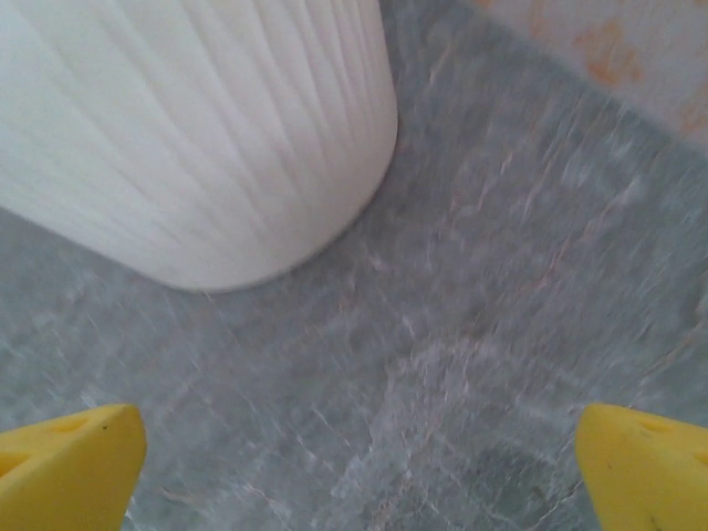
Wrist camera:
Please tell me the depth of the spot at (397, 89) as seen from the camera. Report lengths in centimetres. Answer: 29.6 centimetres
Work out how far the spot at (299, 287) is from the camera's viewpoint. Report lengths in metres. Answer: 0.248 metres
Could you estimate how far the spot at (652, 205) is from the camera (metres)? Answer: 0.212 metres
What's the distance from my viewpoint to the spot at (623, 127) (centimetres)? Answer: 23.5 centimetres
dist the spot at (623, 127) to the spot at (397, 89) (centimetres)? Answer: 14.1 centimetres
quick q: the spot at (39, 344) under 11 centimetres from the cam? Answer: no
